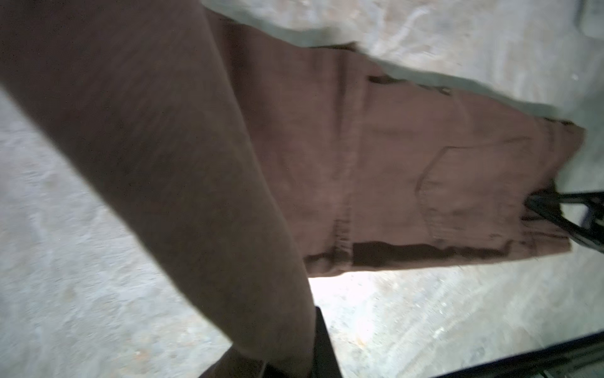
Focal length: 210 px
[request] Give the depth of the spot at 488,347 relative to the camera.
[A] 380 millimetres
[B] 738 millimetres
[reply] A
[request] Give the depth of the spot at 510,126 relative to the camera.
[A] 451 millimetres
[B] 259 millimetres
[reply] B
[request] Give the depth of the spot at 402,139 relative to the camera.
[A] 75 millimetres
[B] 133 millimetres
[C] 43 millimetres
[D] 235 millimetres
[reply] D
